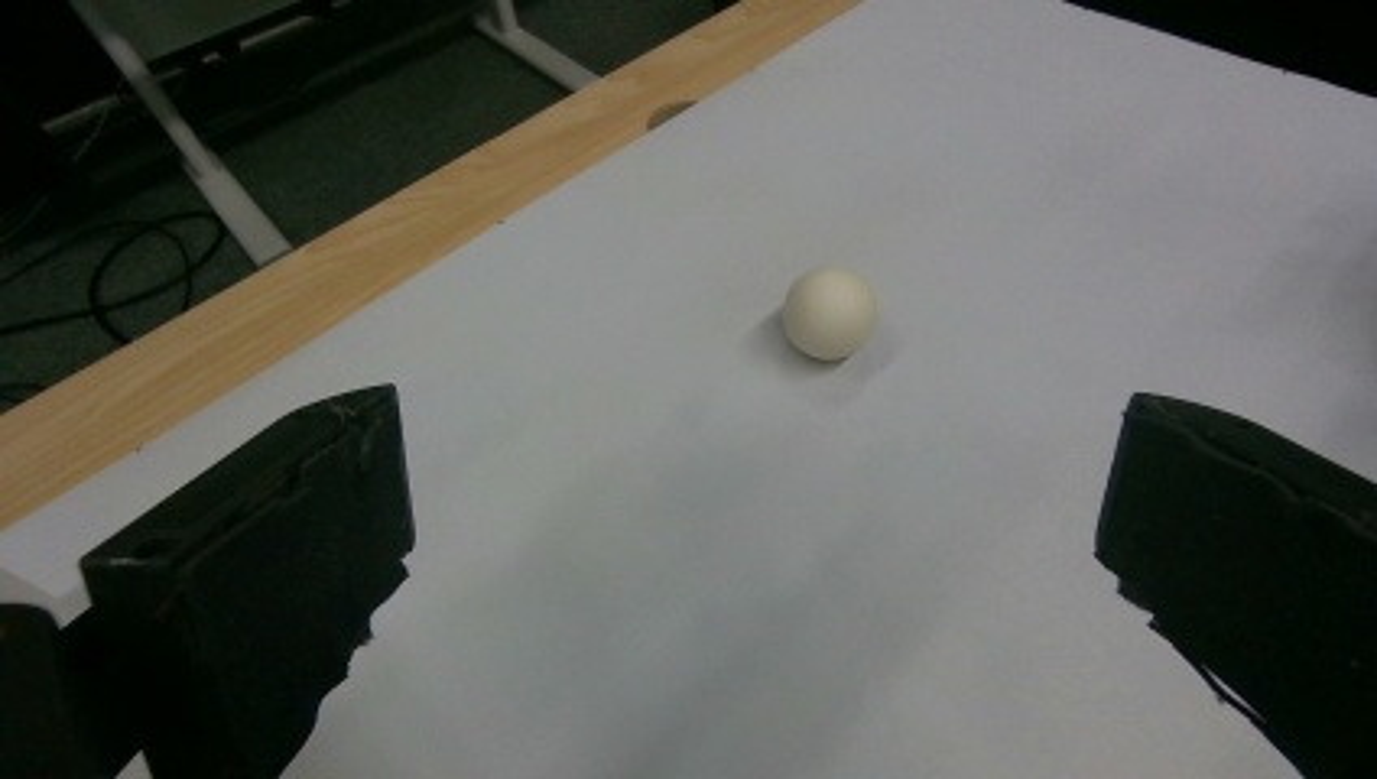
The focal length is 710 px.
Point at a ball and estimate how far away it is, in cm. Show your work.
Position in the image: (829, 300)
Endpoints: (829, 267), (829, 361)
Size in the image = 361 - 267 = 94 px
Real size ~ 3.9 cm
Distance from the camera = focal length * real size / size in the image = 710 * 3.9 / 94 = 29.5 cm
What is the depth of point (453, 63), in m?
1.756
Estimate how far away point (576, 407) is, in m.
0.309
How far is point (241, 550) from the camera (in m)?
0.061
